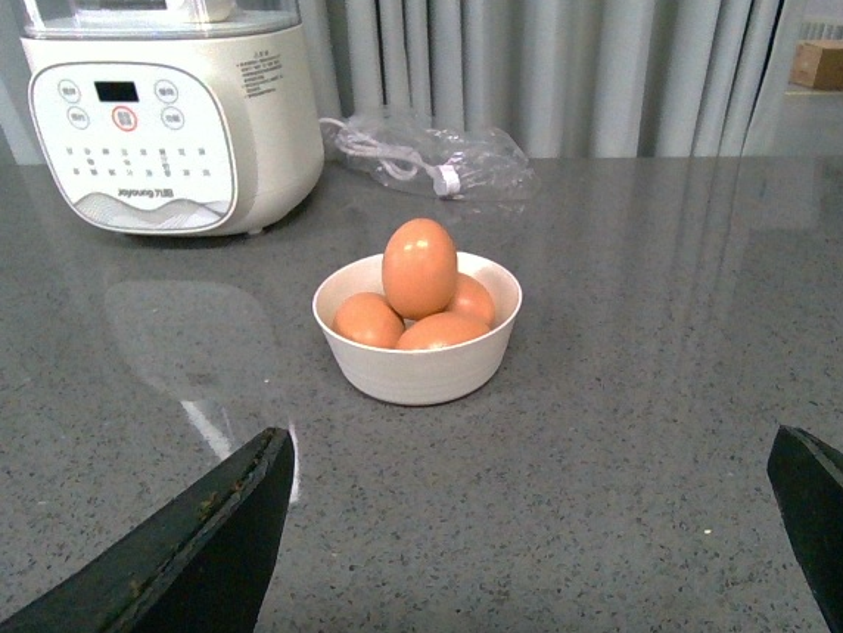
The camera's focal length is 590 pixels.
Operator: How far is it, along the gripper's heading, from the fingertips to the egg @ column 420, row 264? (Unit: mm)
Robot: Approximately 213 millimetres.
Operator: need to line the fingers up with the round white bowl @ column 420, row 376, which way, left or right?
Robot: I'm going with left.
Operator: Does the egg @ column 420, row 264 sit on the left-hand side of the gripper in this picture? (yes/no)
Robot: Yes.
